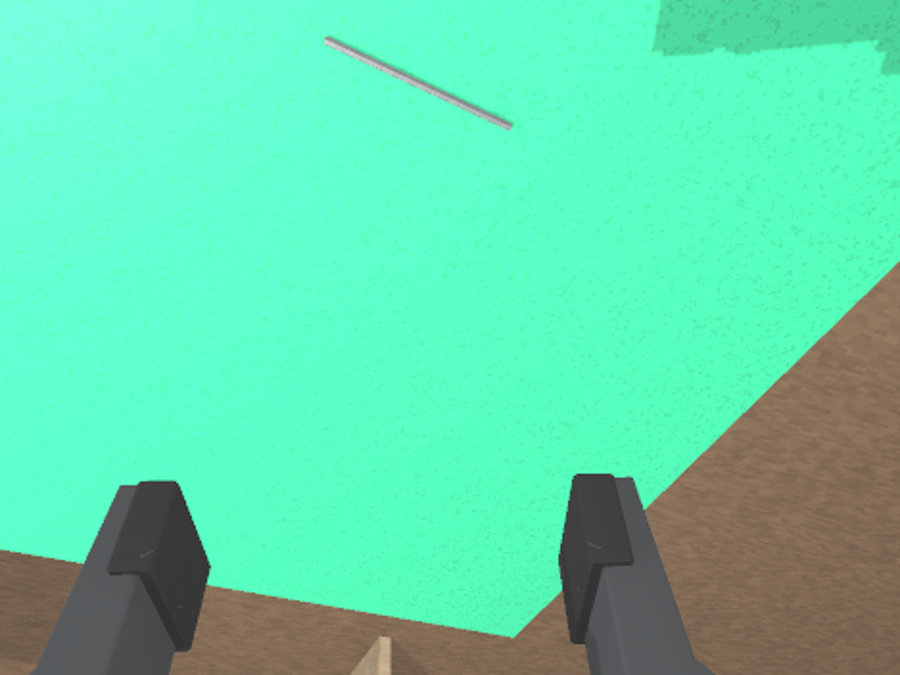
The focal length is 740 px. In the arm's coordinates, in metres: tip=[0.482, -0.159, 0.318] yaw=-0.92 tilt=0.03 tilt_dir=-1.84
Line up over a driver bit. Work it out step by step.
Driver bit: pixel (415, 83)
Spot straight below the gripper: (395, 46)
Offset right in the image: about 0.007 m
Offset up in the image: about -0.014 m
Image right, in the arm's axes = (cos(yaw), sin(yaw)) = (cos(-0.92), sin(-0.92)) = (0.606, -0.796)
Image up, in the arm's axes = (-sin(yaw), cos(yaw)) = (0.796, 0.606)
Move = offset right * image right + offset up * image up = 0.007 * (0.606, -0.796) + (-0.014) * (0.796, 0.606) = (-0.007, -0.014) m
New position = tip + move = (0.482, -0.159) + (-0.007, -0.014) = (0.475, -0.173) m
Length of the move = sqrt((-0.007)^2 + (-0.014)^2) = 0.016 m
Lined up before the move (within 0.02 m)? 0.016 < 0.02, so yes
